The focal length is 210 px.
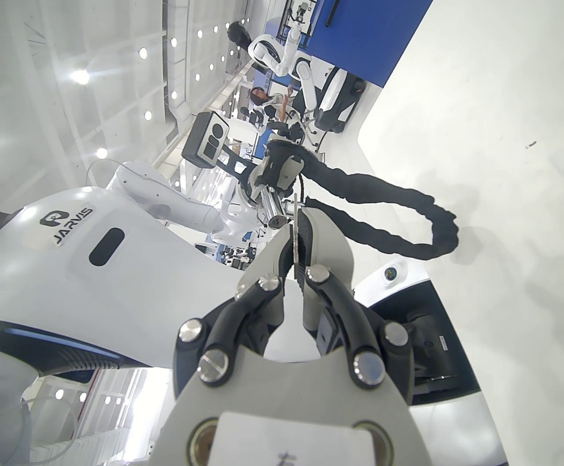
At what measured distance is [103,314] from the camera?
27.8cm

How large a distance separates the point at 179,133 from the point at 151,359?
235.01 inches

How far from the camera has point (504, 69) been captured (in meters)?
0.277

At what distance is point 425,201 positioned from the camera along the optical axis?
24.8 cm

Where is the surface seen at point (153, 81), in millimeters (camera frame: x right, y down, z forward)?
(-2687, -2798, 4019)

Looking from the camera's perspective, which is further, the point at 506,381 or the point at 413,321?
the point at 413,321

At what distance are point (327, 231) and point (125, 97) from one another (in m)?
5.009

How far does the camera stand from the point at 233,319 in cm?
7.1

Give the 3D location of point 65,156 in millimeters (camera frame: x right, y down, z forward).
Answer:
(-3266, -948, 2822)

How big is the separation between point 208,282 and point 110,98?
453.7cm

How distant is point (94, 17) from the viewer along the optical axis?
249.6cm

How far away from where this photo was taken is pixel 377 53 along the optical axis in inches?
39.28

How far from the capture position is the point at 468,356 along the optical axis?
0.235 meters

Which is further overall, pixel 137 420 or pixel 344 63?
pixel 137 420

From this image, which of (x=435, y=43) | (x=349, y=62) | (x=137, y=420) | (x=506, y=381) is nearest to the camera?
(x=506, y=381)

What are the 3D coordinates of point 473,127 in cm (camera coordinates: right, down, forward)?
(28.0, -14.2, 30.7)

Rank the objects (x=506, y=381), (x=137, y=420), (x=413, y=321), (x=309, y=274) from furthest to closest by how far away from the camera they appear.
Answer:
1. (x=137, y=420)
2. (x=413, y=321)
3. (x=506, y=381)
4. (x=309, y=274)

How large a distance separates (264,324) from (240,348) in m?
0.020

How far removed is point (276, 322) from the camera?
0.089m

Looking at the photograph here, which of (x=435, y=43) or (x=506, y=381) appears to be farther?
(x=435, y=43)

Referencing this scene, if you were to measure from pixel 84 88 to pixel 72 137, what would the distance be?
0.739 m

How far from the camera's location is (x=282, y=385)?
5.3 centimetres

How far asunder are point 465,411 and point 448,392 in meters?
0.100
